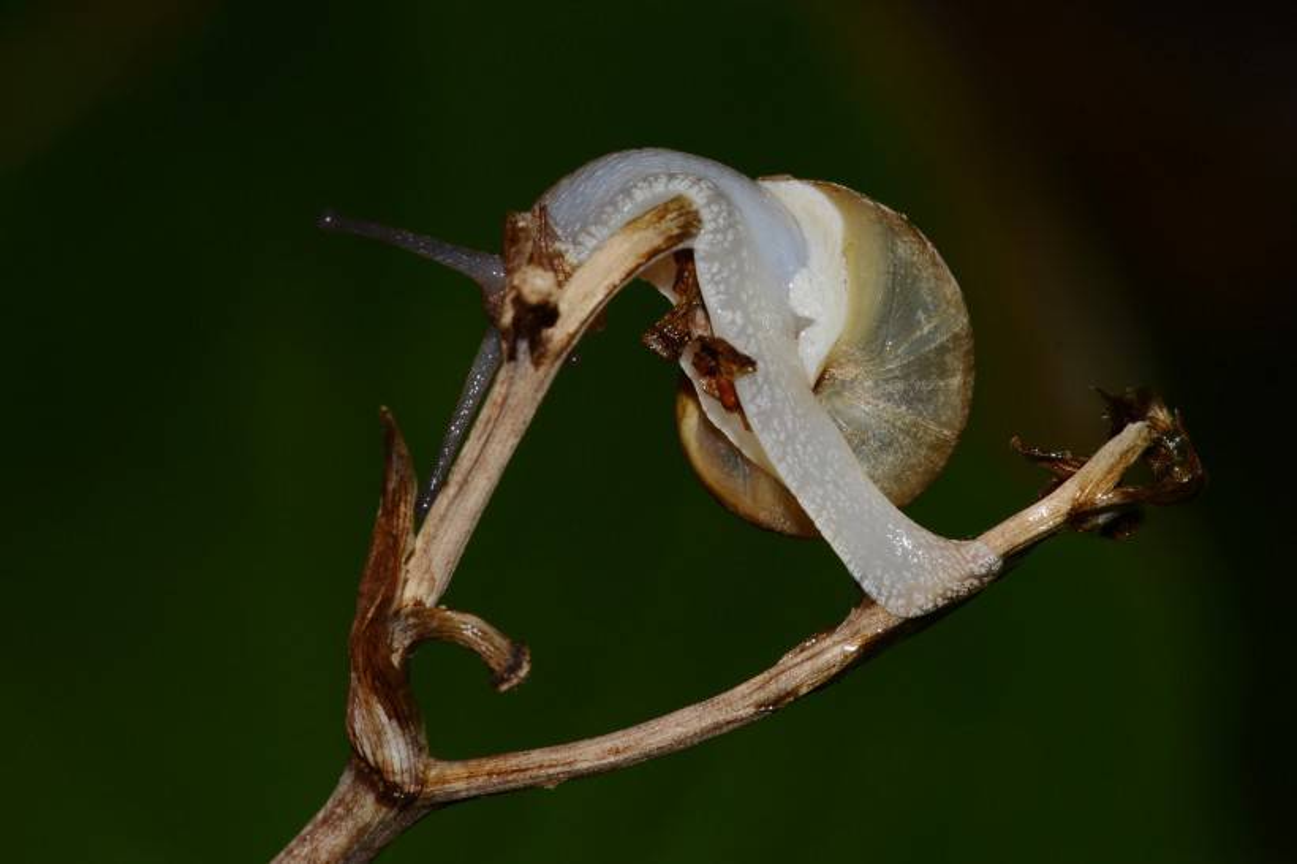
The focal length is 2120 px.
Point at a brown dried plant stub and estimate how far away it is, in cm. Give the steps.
Location: (397, 640)
Edge pixels: (385, 409), (407, 798)
Apparent span = √((407 − 385)² + (798 − 409)²) = 390 px
Actual span ≈ 1.3 cm
Depth = focal length × actual span ÷ apparent span = 2120 × 1.3 ÷ 390 = 7.1 cm
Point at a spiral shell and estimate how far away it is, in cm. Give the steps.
Location: (865, 372)
Edge pixels: (767, 527), (938, 255)
Apparent span = √((938 − 767)² + (527 − 255)²) = 321 px
Actual span ≈ 1.3 cm
Depth = focal length × actual span ÷ apparent span = 2120 × 1.3 ÷ 321 = 8.6 cm
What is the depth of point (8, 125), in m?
0.11
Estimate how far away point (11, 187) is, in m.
0.11
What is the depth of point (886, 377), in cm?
8.6
